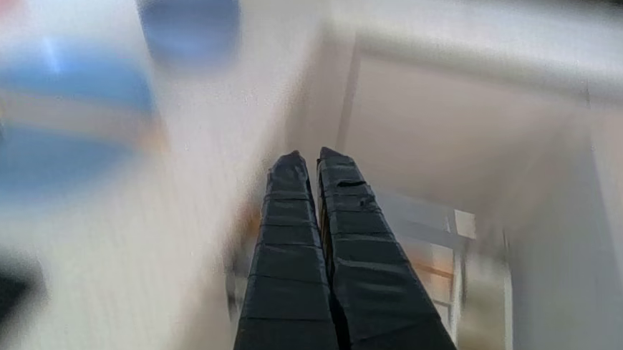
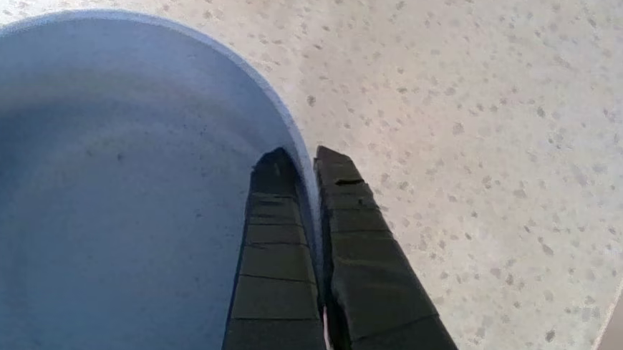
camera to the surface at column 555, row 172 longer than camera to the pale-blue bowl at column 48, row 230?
Yes

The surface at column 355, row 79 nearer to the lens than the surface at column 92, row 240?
No

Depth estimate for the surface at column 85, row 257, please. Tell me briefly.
14.6 centimeters.

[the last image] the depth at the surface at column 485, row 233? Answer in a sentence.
It's roughly 17.0 centimeters from the lens.

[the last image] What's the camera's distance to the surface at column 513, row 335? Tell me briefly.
15.8 centimeters.

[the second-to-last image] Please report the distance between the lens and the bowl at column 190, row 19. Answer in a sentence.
I'd estimate 45.2 centimeters.

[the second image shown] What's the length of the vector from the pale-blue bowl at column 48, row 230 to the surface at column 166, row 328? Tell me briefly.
Roughly 5.1 centimeters.

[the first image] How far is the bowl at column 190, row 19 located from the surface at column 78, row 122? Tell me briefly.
Around 15.0 centimeters.

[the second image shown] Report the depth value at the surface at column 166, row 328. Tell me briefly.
14.5 centimeters, roughly.

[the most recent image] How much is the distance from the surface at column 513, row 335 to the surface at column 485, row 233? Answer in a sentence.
I'd say 3.5 centimeters.

